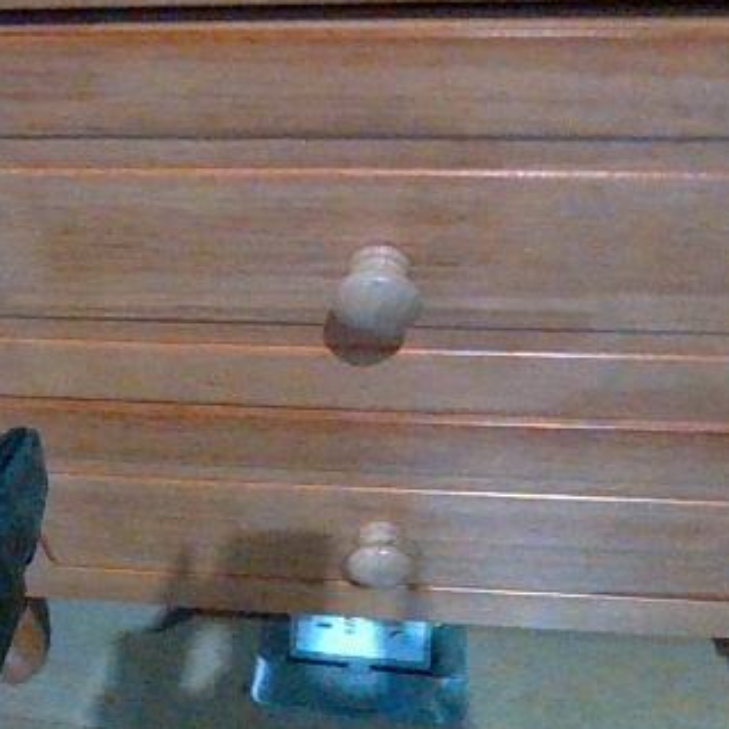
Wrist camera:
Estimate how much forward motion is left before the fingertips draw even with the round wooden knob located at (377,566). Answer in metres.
0.18 metres
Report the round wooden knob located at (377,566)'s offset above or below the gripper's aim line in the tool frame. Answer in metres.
down: 0.21 metres
